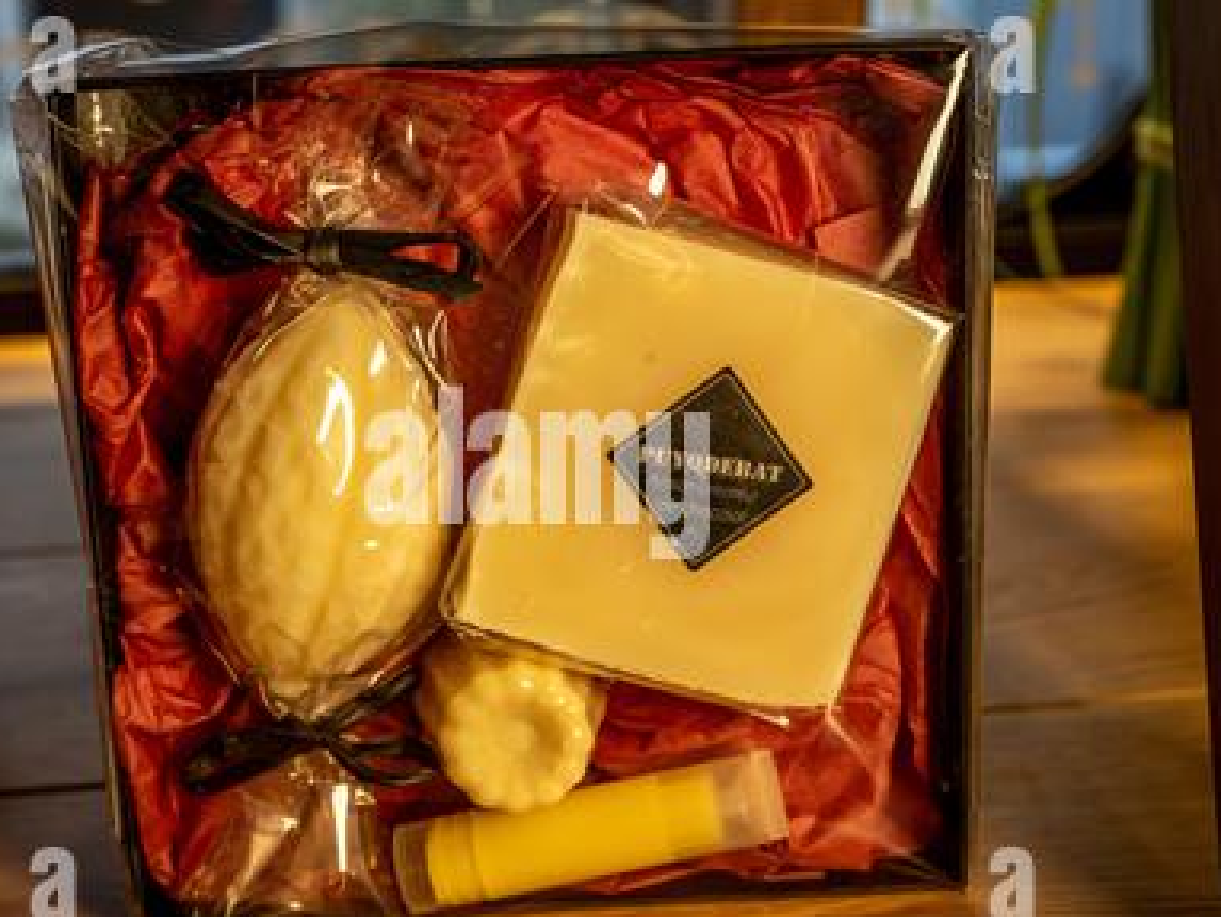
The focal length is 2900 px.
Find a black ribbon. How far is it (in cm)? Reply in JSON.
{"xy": [318, 244], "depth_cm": 50.0}
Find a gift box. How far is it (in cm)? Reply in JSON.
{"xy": [525, 305], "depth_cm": 50.6}
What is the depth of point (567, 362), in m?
0.50
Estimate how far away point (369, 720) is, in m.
0.52
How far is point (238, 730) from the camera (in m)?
0.52
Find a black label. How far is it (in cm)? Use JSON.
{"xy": [714, 468], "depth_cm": 50.1}
